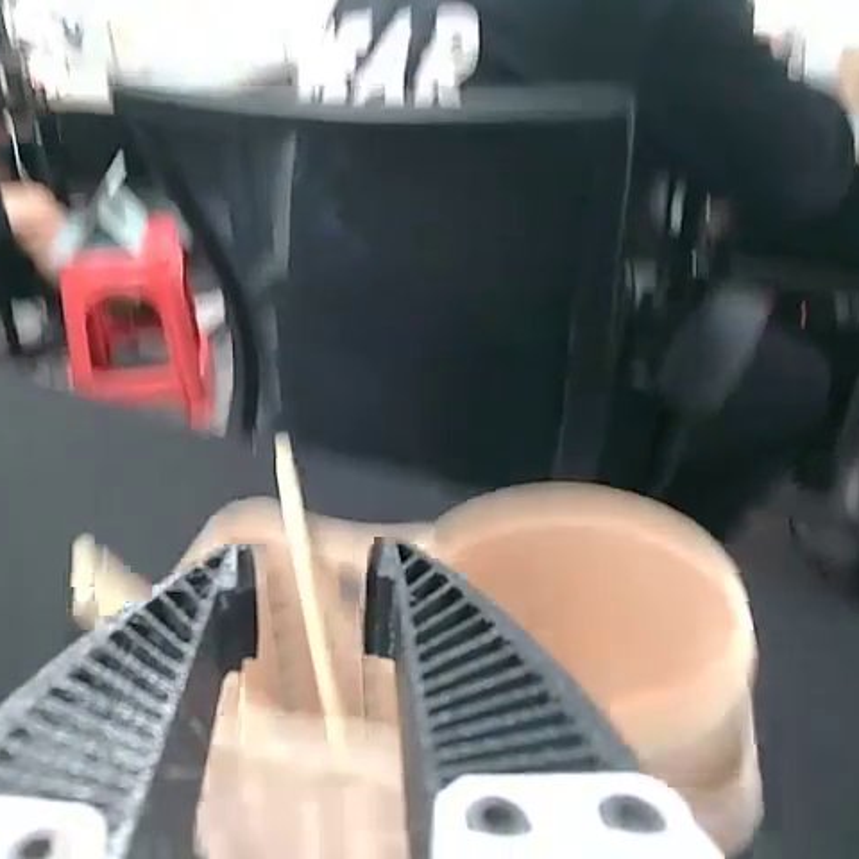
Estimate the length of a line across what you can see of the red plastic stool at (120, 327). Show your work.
True size: about 27.3 cm
Opposite edges: (66, 333), (196, 319)
Size in pixels = sqrt((196 - 66)^2 + (333 - 319)^2) = 131 px
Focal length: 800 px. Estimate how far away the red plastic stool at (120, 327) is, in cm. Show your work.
Distance = focal length * true size / size in pixels = 800 * 27.3 / 131 = 166.7 cm
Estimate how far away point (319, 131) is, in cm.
54.6
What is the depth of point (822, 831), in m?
0.305
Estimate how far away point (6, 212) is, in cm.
171.0
